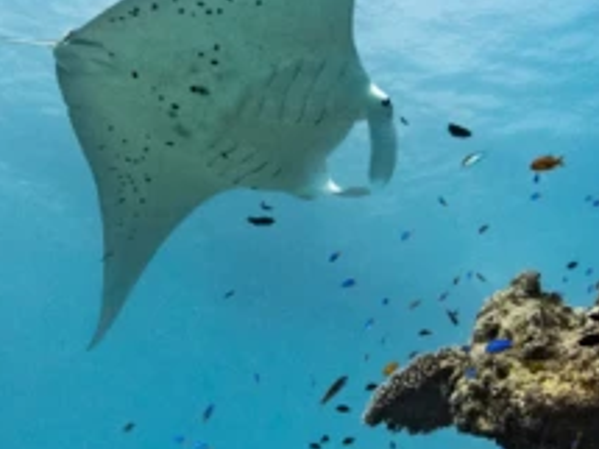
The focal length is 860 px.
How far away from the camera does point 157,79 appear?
594cm

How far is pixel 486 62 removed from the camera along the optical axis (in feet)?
118

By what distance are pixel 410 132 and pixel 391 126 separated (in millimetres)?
35439

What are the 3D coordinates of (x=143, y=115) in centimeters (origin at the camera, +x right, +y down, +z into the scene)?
(-98, -72, 616)

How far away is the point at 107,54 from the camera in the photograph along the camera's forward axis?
230 inches

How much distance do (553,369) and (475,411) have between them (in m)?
0.66

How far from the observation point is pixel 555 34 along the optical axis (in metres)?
34.0

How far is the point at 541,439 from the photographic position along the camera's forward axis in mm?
5769

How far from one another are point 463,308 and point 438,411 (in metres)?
62.3

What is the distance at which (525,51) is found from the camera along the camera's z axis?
115ft

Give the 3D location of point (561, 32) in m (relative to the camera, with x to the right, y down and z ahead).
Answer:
(10.56, -7.86, 33.86)

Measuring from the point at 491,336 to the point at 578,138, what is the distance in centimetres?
3793

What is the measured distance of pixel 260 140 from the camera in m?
6.42

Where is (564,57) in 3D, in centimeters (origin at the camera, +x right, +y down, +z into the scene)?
(1116, -715, 3537)

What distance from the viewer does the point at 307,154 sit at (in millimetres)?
6664

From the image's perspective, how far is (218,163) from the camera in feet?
21.5
